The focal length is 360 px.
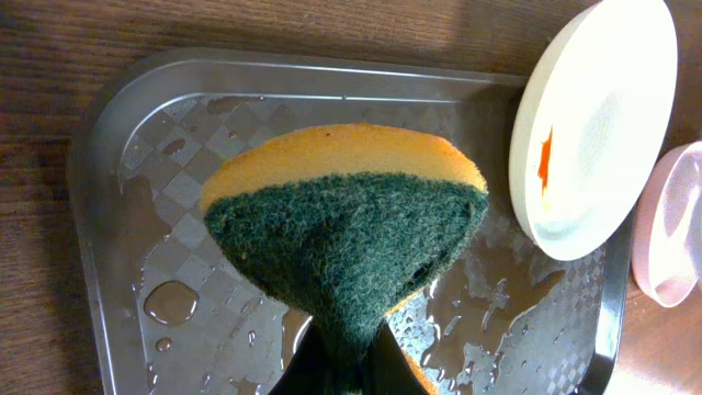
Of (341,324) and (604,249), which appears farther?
(604,249)

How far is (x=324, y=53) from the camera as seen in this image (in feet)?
0.566

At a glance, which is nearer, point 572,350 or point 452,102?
point 452,102

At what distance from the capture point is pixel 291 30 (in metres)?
0.163

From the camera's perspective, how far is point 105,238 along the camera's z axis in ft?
0.443

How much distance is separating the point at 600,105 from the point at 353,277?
304 mm

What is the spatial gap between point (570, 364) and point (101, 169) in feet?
1.322

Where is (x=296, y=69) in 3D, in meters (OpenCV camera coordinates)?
(-0.025, -0.058, 0.160)

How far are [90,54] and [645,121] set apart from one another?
1.242 feet

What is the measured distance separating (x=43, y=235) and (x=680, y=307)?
658 mm

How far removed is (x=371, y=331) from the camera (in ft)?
0.238

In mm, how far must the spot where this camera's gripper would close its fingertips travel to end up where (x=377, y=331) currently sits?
22

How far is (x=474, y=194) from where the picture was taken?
71 mm

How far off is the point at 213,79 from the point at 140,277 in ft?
0.282

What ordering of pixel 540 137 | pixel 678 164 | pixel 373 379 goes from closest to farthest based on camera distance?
pixel 373 379 → pixel 540 137 → pixel 678 164

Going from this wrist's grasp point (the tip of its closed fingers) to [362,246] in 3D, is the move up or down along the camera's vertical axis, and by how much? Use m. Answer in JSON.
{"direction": "up", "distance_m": 0.025}

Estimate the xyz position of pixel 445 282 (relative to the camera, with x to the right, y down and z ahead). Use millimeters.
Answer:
(61, 56, 234)

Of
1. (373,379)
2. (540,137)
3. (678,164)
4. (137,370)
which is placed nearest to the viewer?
(373,379)

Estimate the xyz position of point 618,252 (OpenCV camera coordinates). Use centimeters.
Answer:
(26.0, 5.4, 34.5)

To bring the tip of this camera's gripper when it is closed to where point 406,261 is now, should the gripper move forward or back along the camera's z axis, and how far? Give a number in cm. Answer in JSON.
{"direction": "back", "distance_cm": 2.4}

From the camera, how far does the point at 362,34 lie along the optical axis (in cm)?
18.1

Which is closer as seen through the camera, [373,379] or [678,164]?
[373,379]

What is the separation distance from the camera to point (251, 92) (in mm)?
156

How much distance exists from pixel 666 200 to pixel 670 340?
0.706ft

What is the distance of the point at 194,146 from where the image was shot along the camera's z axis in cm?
14.8

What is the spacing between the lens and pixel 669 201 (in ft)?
1.294

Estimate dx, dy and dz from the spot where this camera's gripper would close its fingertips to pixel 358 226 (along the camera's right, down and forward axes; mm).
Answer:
(2, -28, -29)
